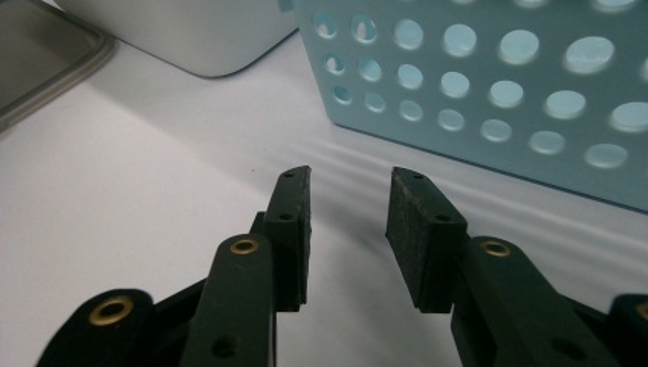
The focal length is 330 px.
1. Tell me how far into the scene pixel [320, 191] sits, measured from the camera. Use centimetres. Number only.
14.0
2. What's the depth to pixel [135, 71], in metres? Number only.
0.237
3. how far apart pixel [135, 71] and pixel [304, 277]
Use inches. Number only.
9.0
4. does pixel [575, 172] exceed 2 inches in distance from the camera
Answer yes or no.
Yes.
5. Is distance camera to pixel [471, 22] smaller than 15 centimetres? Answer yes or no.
Yes.
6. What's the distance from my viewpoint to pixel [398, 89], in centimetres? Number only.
11.9
